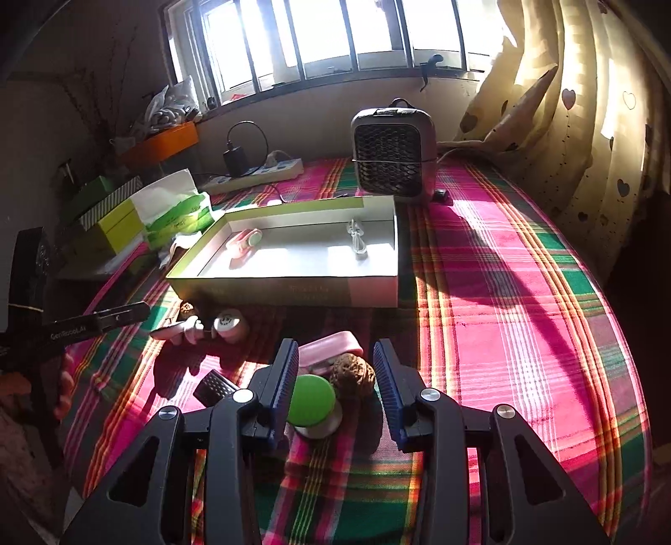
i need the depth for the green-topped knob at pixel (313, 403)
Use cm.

13 cm.

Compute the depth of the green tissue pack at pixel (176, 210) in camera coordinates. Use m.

0.40 m.

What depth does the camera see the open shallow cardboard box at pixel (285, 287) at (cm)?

21 cm.

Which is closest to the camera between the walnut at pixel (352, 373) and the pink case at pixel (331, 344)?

The walnut.

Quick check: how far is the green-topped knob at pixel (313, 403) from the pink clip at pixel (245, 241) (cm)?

24 cm.

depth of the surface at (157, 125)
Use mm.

476 mm.

